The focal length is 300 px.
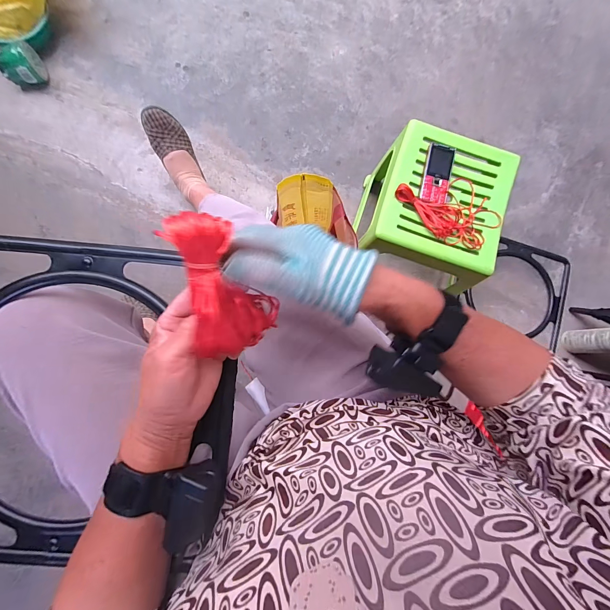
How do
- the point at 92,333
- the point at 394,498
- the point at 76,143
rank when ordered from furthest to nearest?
the point at 76,143 → the point at 92,333 → the point at 394,498

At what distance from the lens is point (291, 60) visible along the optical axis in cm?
89.7

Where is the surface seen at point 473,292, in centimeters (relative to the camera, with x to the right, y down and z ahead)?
(47.6, -3.5, 84.4)

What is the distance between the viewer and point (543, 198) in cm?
87.9

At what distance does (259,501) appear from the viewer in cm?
25.7

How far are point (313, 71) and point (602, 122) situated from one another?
88.0 centimetres

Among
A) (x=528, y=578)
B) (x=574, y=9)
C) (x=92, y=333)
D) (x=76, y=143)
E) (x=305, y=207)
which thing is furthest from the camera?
(x=574, y=9)

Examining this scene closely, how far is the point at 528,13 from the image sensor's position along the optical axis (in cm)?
93.5

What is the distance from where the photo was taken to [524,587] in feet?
0.475

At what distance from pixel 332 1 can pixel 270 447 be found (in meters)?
1.245

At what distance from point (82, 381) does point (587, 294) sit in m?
1.194

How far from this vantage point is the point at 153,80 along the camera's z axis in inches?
34.65

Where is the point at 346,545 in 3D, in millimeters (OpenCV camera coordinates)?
(26, 148, 184)

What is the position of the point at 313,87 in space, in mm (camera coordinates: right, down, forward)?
(26, -654, 893)

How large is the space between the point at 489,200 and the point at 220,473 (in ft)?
2.201

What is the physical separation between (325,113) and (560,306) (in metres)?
0.875

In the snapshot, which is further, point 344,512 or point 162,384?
point 162,384

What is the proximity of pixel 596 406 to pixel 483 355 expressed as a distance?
93 mm

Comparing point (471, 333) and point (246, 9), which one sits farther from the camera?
point (246, 9)

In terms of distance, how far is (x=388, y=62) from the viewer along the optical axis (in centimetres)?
91.0

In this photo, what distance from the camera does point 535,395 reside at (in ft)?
0.827

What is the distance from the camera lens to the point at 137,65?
87.8cm

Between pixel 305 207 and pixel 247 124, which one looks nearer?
pixel 305 207
